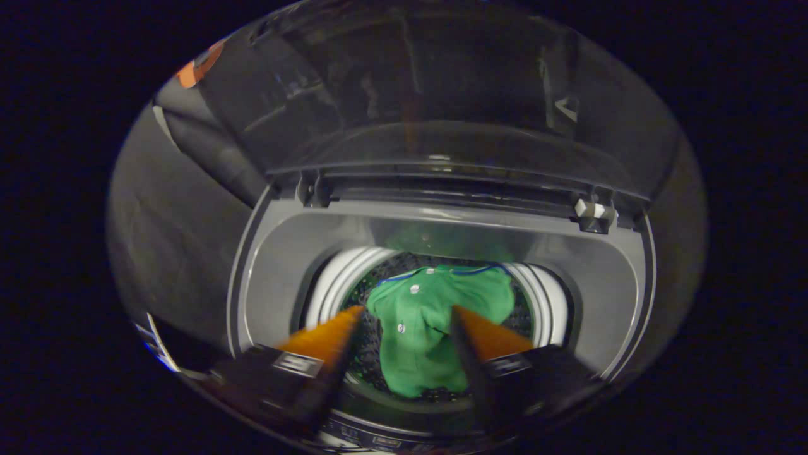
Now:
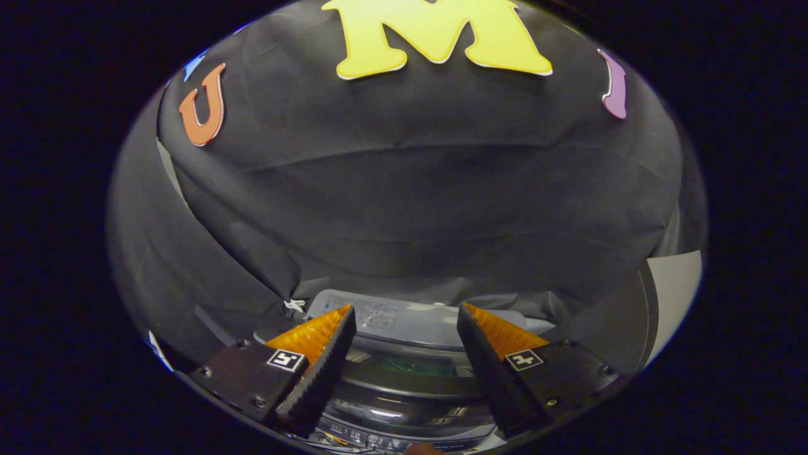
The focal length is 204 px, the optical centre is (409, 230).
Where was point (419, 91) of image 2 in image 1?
out of view
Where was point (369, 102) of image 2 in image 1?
out of view
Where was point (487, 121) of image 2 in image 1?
out of view
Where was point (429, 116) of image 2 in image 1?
out of view
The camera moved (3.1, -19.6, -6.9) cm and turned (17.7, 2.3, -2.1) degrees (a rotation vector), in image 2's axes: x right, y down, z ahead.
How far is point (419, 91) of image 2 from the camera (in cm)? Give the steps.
Same point in image 1: out of view, so can't triangulate
Depth ≈ 25.1 cm
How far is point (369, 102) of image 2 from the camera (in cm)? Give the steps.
Same point in image 1: out of view, so can't triangulate
Depth ≈ 27.2 cm
